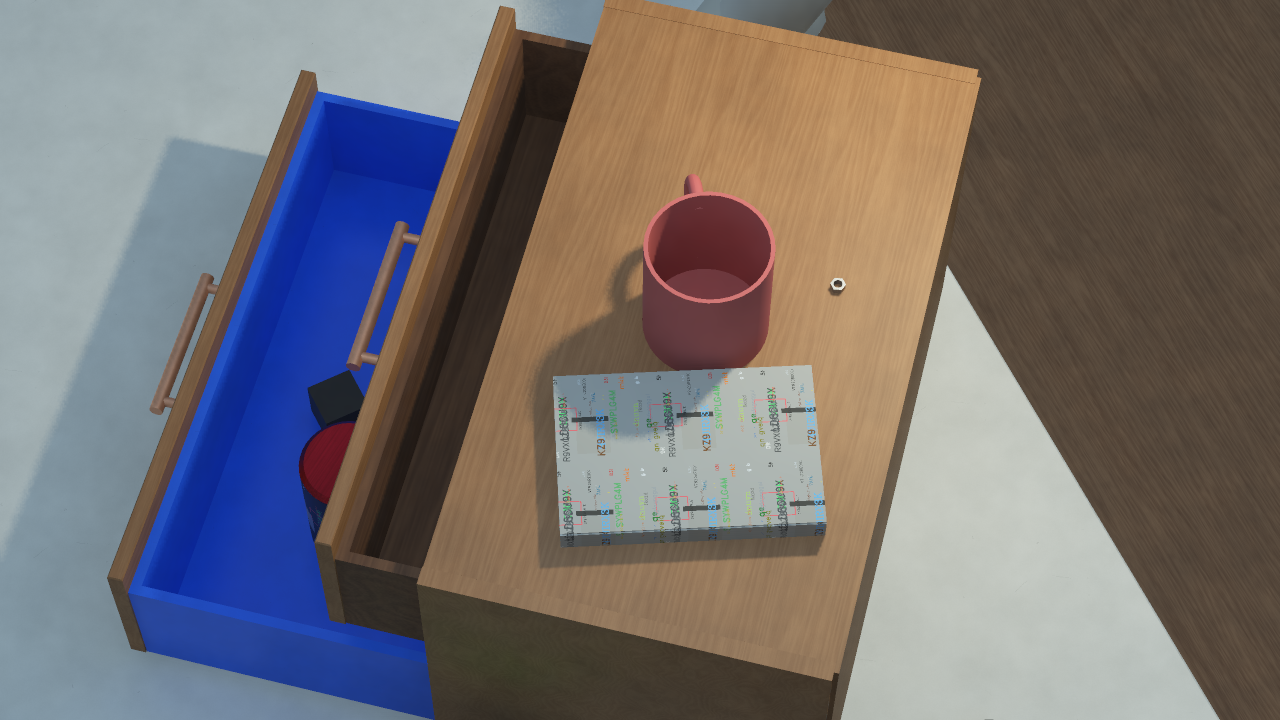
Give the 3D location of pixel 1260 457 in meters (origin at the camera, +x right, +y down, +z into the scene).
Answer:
(0.678, 0.106, 3.206)

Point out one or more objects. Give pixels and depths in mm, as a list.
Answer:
- cube [336,399]: 2319 mm

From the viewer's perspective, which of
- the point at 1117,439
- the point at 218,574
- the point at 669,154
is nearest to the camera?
the point at 669,154

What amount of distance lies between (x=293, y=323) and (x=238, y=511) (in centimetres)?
17.6

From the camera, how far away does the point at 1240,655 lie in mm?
3087

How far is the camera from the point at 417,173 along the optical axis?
2.445 m

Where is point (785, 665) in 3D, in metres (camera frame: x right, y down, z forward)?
(0.096, 0.202, 1.939)

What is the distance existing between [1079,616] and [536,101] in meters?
0.585

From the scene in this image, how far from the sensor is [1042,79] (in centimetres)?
345.8

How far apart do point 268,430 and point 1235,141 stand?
148.9cm

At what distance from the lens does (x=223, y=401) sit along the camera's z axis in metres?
2.282

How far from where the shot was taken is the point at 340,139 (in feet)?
7.971

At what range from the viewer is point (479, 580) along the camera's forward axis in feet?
6.458

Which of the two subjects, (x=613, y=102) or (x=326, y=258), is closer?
(x=613, y=102)

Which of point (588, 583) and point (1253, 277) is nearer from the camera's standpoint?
point (588, 583)

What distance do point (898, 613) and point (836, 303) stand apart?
0.322 m

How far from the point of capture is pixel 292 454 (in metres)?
2.336

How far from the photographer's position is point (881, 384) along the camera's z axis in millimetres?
2047
